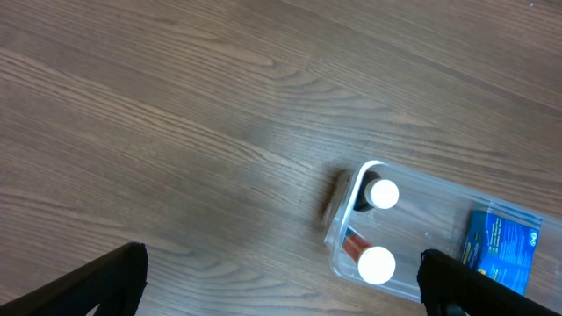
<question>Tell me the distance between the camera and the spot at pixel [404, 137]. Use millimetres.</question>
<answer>411</answer>
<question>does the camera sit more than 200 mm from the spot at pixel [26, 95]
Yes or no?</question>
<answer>Yes</answer>
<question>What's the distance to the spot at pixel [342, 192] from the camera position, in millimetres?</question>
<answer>396</answer>
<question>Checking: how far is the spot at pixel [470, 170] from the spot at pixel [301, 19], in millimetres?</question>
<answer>331</answer>
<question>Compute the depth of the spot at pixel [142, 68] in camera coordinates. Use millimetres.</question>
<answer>382</answer>
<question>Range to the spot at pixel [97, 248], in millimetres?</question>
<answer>365</answer>
